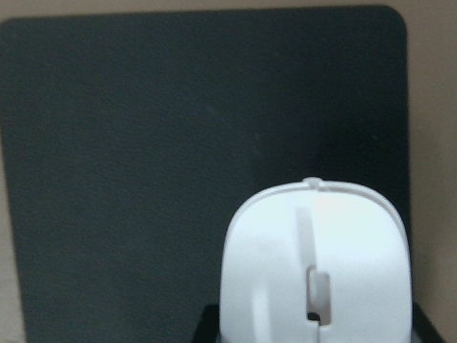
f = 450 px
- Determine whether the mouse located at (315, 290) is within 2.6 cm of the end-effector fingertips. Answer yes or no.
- no
